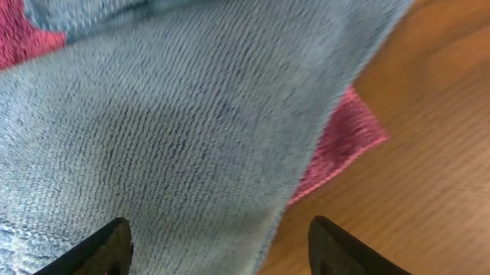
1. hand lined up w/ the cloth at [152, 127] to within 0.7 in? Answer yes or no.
No.
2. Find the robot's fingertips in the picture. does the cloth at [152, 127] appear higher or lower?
Higher.
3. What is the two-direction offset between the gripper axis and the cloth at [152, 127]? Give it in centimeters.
2.2 cm left, 3.5 cm up.
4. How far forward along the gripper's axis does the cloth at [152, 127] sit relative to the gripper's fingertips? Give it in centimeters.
1.6 cm.
